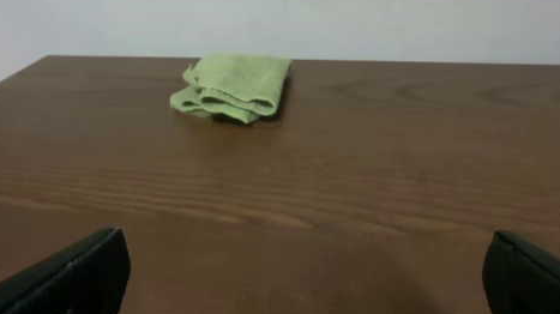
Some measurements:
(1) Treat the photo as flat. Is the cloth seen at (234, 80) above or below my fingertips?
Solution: Above
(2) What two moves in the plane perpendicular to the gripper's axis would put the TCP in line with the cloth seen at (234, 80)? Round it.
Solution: Left by 3 inches, then down by 4 inches
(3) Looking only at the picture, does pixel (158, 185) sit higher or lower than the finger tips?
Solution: Higher
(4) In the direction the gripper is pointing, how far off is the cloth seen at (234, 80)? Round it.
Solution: 15 inches
